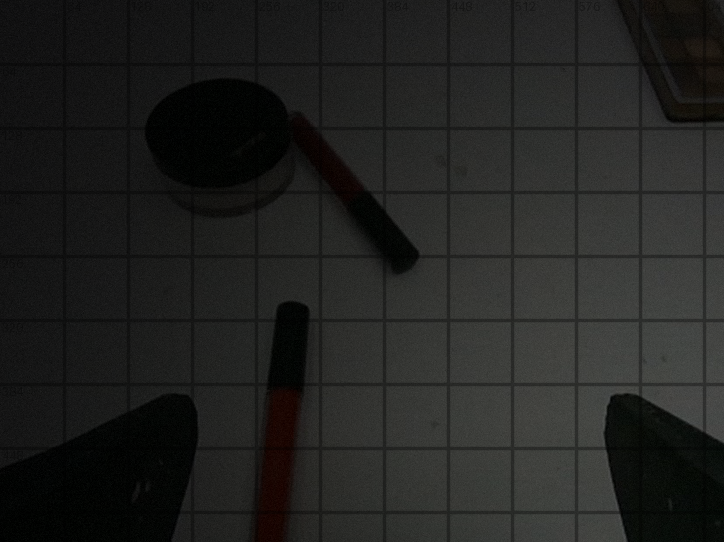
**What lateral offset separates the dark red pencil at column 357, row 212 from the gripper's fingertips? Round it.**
2 centimeters to the left

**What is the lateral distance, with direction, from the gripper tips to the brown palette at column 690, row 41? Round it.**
15 centimeters to the right

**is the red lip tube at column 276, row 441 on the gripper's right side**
No

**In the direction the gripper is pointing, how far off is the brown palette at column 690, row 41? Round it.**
28 centimeters

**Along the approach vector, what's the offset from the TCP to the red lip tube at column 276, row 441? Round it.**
4 centimeters

